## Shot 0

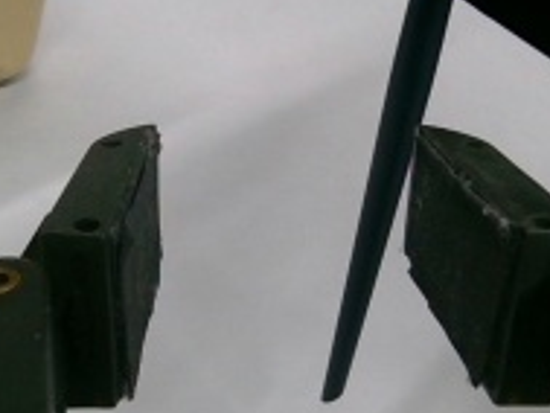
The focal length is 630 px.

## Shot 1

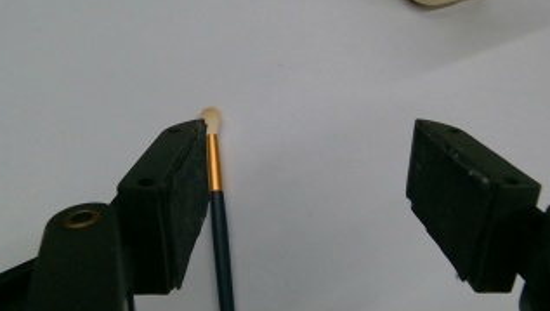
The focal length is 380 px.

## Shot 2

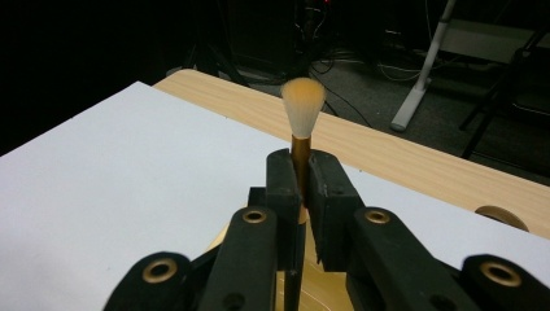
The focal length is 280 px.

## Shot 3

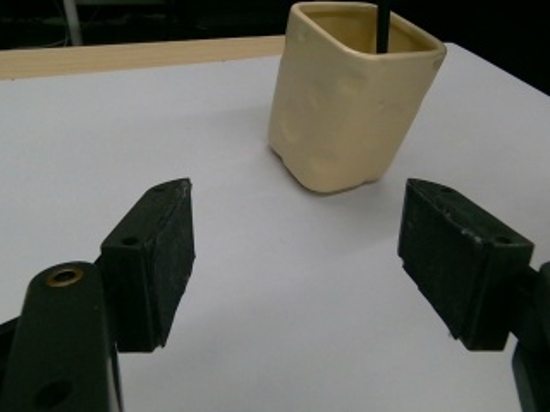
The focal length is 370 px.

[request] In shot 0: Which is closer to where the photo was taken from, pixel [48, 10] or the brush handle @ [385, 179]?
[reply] the brush handle @ [385, 179]
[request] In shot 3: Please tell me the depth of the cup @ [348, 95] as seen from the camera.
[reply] 21.6 cm
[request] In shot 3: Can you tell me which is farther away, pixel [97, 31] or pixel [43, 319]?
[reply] pixel [97, 31]
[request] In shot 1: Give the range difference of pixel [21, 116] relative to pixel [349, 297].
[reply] 3.3 cm
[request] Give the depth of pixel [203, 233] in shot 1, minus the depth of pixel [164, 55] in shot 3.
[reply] -24.3 cm
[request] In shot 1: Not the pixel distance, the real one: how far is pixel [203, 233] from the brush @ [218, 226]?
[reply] 0.8 cm
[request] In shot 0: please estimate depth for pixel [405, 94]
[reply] 10.7 cm
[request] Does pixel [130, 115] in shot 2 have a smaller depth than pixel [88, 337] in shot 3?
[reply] no
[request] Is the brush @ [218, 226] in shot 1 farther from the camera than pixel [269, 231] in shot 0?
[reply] no
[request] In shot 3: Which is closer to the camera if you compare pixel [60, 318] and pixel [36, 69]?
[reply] pixel [60, 318]
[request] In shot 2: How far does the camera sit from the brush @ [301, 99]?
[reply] 9.0 cm
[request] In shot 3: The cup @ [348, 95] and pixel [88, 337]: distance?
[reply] 19.4 cm
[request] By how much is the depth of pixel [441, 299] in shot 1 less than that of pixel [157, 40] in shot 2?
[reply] 114.8 cm
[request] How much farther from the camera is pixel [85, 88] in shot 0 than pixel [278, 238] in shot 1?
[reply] 6.8 cm
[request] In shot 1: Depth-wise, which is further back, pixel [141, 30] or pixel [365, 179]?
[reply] pixel [141, 30]
